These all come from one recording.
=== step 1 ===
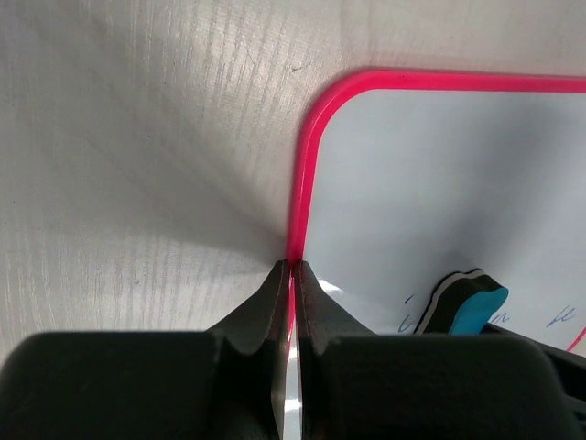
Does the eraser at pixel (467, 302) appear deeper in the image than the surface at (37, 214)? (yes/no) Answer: yes
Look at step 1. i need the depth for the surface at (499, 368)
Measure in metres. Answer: It's 0.030 metres away.
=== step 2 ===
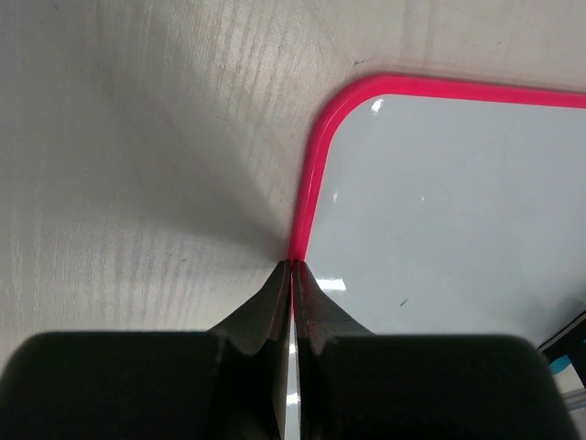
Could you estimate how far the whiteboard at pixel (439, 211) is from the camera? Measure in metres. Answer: I'd estimate 0.166 metres.
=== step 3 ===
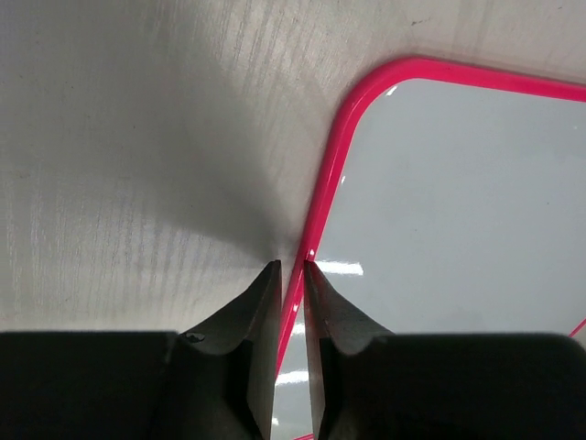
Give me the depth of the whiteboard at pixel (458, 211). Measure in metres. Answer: It's 0.170 metres away.
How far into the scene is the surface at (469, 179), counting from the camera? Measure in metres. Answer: 0.158 metres from the camera.
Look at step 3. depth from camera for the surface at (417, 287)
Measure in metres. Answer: Close to 0.199 metres.
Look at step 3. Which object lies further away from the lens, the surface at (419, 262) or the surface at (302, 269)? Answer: The surface at (419, 262), by depth.
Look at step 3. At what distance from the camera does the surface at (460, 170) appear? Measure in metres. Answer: 0.153 metres from the camera.
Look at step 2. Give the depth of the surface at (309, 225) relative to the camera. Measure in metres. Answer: It's about 0.142 metres away.
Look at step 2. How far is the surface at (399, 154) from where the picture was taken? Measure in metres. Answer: 0.138 metres.
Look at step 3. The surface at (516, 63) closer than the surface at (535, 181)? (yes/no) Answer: yes
